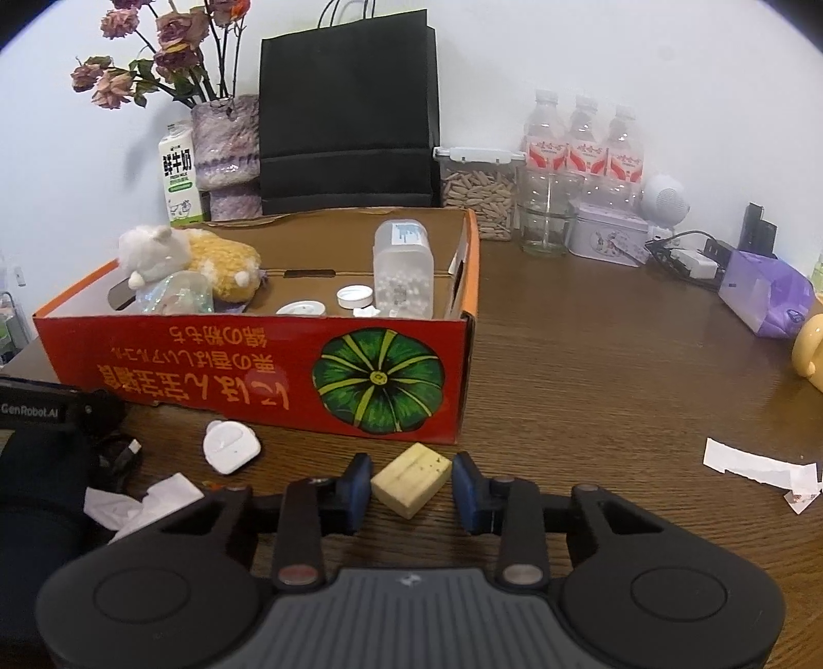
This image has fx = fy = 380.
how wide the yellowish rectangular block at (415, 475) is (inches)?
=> ~0.9 inches
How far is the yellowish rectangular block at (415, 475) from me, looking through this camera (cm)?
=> ~15.7 centimeters
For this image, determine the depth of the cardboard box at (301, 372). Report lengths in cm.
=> ~17.1 centimeters
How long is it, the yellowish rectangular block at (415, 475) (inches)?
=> ~1.2 inches
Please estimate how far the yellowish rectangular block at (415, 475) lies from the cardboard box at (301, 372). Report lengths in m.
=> ~0.069 meters
